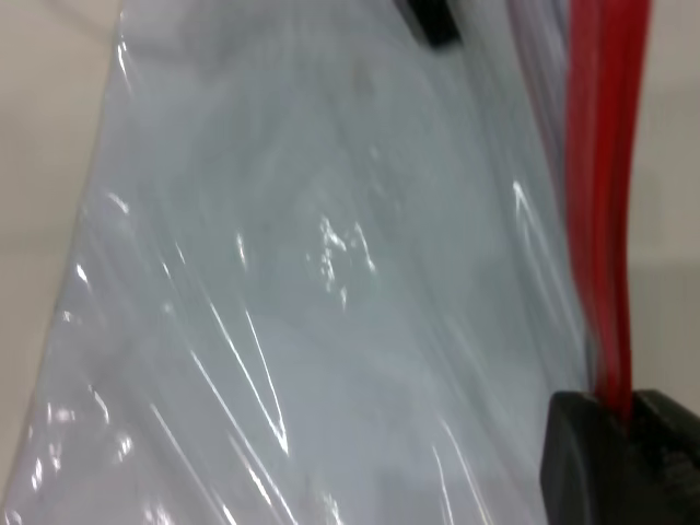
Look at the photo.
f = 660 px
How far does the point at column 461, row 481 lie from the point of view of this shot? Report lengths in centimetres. Estimated at 22.3 centimeters.
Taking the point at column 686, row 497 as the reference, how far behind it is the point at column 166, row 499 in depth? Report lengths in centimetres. 14.8 centimeters.
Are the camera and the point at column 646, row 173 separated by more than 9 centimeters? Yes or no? yes
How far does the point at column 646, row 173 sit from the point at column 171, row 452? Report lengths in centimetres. My estimate is 18.8 centimeters.
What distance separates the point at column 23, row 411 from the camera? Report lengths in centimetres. 25.2 centimeters.
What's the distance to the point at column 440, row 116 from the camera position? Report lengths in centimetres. Approximately 23.0 centimeters.
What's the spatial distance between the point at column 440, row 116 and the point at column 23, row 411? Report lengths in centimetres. I'd say 18.8 centimeters.
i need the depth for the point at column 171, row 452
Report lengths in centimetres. It's about 24.2 centimeters away.
